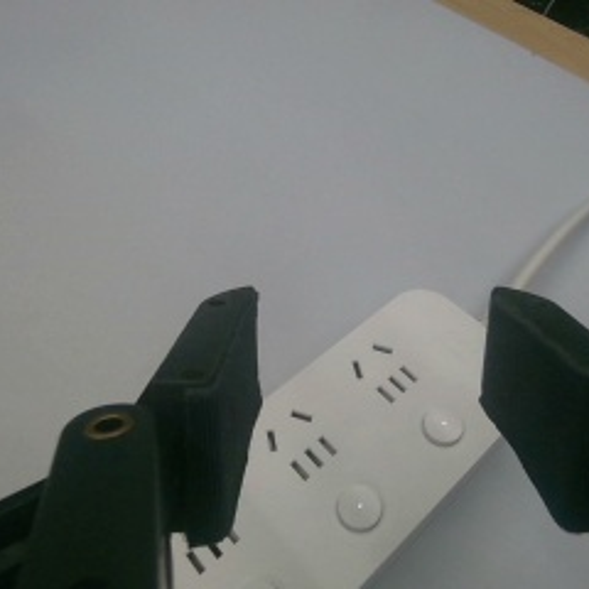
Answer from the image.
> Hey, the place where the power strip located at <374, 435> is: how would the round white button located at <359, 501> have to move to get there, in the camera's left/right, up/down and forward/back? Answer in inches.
0.3 inches right, 0.7 inches up and 0.6 inches forward
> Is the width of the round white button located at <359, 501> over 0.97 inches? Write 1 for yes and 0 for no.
0
